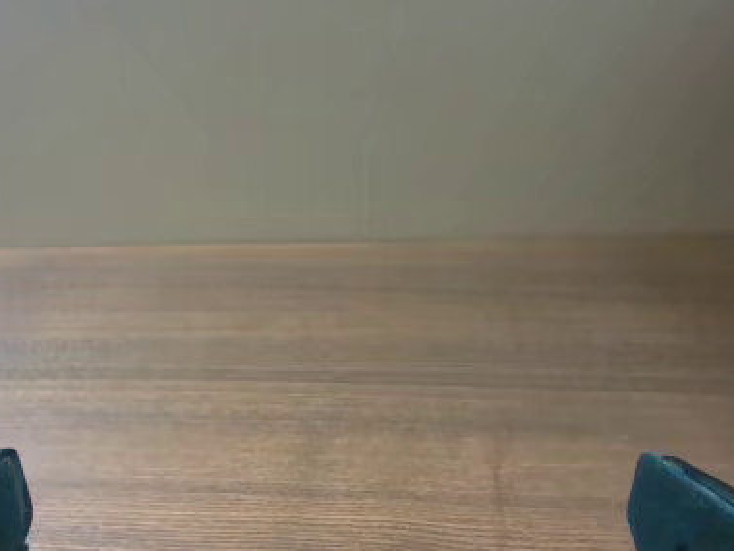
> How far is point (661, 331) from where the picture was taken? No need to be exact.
Approximately 466 millimeters
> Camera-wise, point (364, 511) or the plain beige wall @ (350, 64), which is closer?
Point (364, 511)
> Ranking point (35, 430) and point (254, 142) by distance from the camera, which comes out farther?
Point (254, 142)
